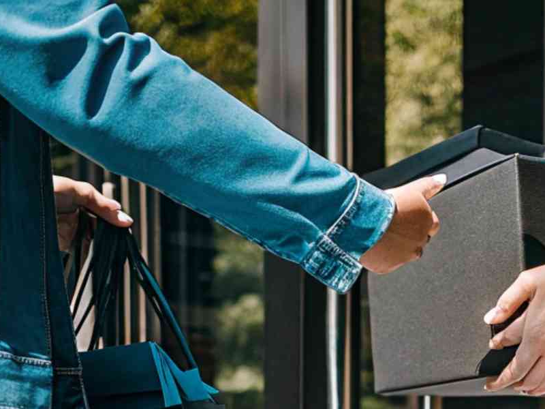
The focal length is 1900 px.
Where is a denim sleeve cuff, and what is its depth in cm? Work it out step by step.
Location: (351, 238)
Endpoints: (322, 281), (381, 189)
Size in the image = sqrt((381 - 322)^2 + (281 - 189)^2) = 109 px
True size ≈ 10.7 cm
Depth = focal length * true size / size in the image = 1900 * 10.7 / 109 = 186.5 cm
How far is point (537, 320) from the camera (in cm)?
197.8
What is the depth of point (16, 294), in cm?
173.2
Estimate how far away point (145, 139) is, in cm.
174.8
